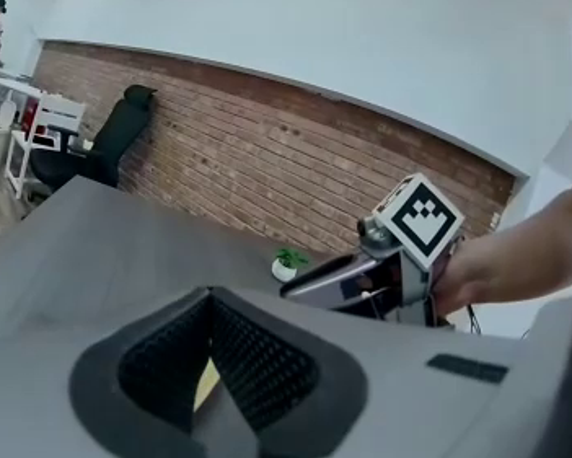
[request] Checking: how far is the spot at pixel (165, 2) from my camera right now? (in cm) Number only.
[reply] 115.7
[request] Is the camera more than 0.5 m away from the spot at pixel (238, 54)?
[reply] Yes.
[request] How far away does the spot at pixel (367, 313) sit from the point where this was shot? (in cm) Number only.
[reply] 25.9
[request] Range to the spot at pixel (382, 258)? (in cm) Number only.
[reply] 24.7
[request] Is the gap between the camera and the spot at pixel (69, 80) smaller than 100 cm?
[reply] No.
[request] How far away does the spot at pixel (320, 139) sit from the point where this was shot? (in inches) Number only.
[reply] 47.8
